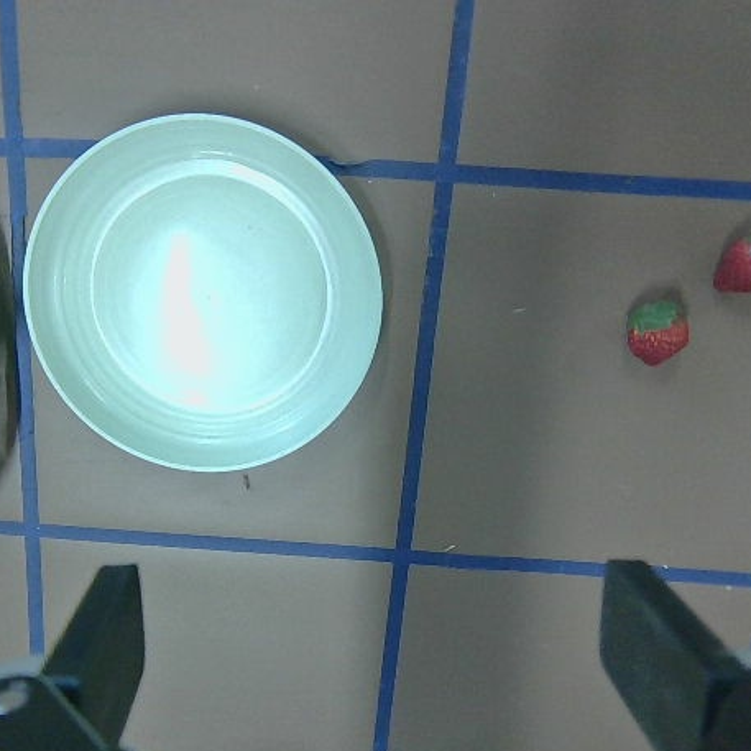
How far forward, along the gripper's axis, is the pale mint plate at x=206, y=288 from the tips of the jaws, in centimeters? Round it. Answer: 29 cm.
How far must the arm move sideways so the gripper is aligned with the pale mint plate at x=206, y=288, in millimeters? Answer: Left: 80 mm.
